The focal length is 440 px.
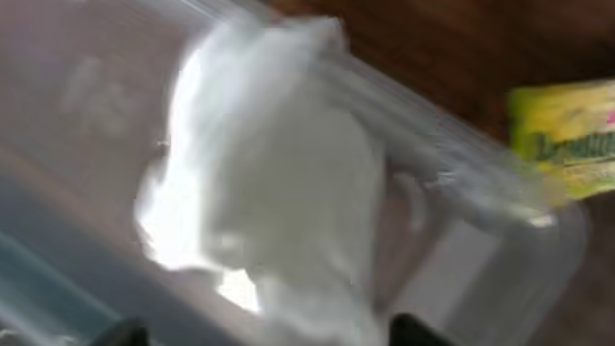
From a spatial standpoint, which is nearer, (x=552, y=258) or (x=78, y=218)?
(x=552, y=258)

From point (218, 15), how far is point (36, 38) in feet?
0.360

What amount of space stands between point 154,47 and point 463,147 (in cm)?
16.8

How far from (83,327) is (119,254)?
0.049 m

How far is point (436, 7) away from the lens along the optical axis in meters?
0.217

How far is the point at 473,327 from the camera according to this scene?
219mm

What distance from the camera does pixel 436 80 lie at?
218 millimetres

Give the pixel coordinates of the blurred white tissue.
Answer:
[265,183]

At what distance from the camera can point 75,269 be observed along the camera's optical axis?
0.239 metres

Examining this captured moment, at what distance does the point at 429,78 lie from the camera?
0.717ft

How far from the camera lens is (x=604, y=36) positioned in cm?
21.2

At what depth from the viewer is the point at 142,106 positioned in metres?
0.233

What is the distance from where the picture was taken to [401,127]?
216 mm

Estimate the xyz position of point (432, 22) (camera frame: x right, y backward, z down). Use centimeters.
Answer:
(6.0, -21.8, -7.3)

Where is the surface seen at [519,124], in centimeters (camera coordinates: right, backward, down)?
(9.3, -20.2, -2.1)

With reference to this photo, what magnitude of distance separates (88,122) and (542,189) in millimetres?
235
